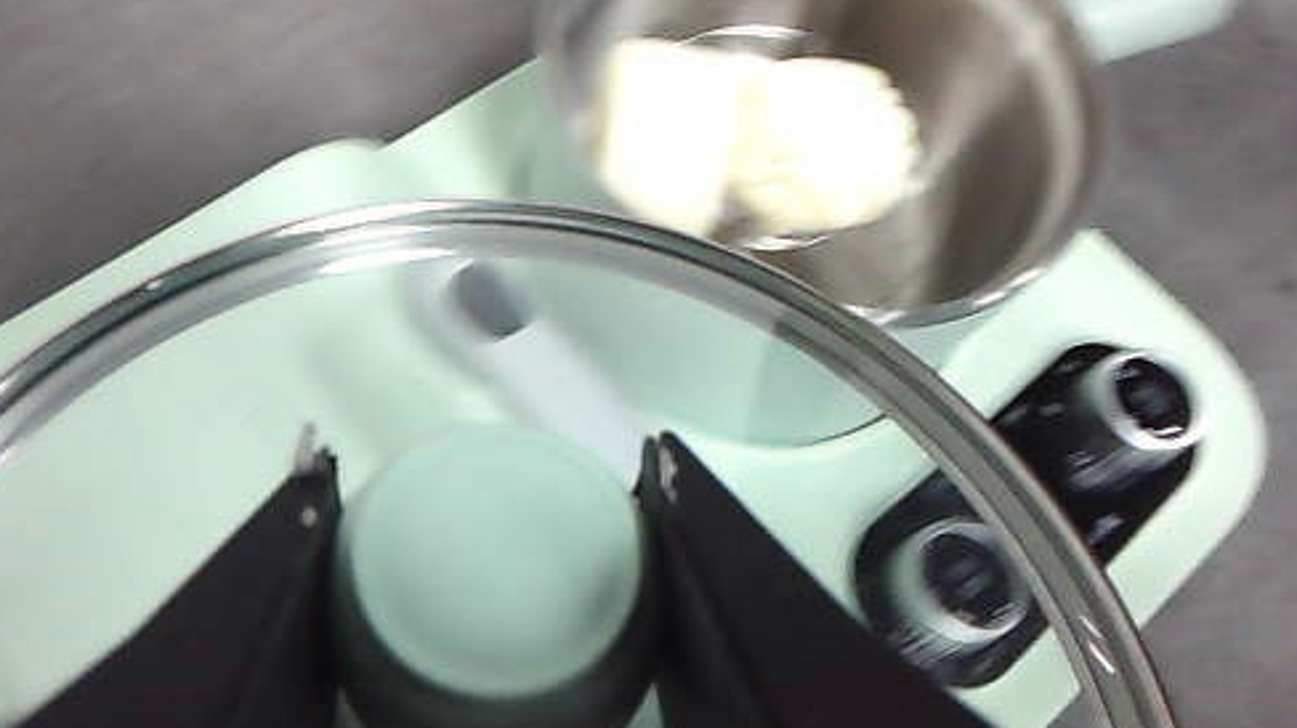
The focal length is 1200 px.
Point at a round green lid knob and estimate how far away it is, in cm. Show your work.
Pixel: (487, 577)
Endpoints: (333, 601), (647, 601)
Size in pixels = 647 - 333 = 314 px
True size ≈ 2.5 cm
Distance from the camera = focal length * true size / size in pixels = 1200 * 2.5 / 314 = 9.6 cm
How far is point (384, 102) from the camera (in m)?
0.487
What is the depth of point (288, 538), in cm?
10.0
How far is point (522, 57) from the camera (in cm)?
50.4
